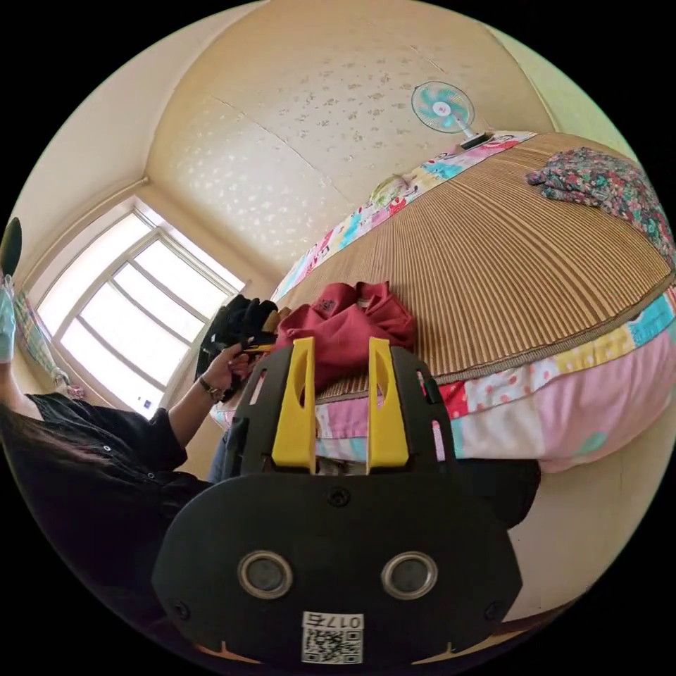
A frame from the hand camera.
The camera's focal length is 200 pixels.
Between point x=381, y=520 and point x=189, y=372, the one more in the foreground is point x=381, y=520.
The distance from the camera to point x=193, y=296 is 172 cm.
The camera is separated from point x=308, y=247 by 178 cm.
